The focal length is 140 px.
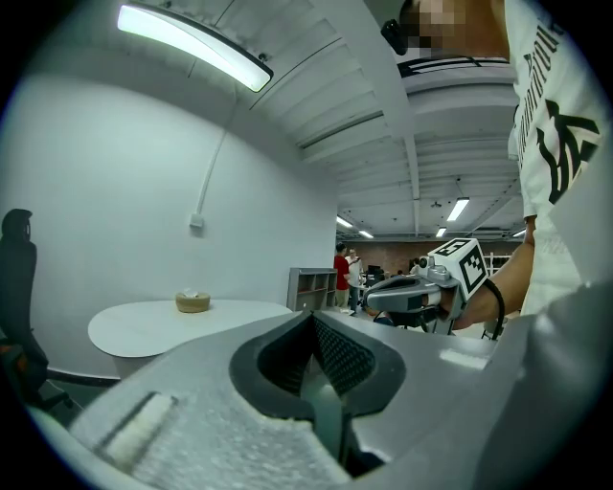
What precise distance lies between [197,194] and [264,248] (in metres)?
0.752

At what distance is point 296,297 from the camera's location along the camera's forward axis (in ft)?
5.057

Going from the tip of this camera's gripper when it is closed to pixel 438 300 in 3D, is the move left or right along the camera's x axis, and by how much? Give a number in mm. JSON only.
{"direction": "right", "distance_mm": 176}

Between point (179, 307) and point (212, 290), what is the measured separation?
33.8 centimetres

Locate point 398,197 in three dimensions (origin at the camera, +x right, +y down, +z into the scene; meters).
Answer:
(1.948, -0.961, 2.738)

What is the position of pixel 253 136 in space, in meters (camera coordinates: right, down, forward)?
(-0.549, -1.065, 1.210)

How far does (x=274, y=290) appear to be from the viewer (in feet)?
4.832

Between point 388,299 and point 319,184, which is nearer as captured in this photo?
point 388,299

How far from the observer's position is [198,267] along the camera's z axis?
0.921 meters

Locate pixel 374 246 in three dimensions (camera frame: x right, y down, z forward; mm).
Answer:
(2361, 151, 4917)

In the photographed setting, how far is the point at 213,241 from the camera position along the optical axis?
1.006m

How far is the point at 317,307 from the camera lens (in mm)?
2024

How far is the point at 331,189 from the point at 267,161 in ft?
4.241

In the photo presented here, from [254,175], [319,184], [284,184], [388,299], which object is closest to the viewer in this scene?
[388,299]

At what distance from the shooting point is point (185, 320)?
1.932 ft

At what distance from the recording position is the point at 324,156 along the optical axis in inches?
64.12

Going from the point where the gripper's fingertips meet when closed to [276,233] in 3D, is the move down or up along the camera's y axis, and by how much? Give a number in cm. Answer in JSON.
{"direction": "up", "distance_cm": 15.0}

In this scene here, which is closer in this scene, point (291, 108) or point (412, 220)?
point (291, 108)

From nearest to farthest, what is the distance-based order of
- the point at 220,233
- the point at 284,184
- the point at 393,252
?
the point at 220,233 → the point at 284,184 → the point at 393,252

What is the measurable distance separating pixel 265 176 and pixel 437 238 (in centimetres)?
539.1

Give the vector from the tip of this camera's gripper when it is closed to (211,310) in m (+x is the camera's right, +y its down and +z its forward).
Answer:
(-0.640, 0.394, 0.680)

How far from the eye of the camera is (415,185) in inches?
73.79

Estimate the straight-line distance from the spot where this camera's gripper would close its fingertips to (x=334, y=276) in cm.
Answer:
215.5

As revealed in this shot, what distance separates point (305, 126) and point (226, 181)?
1092 mm

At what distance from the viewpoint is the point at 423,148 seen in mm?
1339

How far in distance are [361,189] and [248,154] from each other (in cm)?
226.5
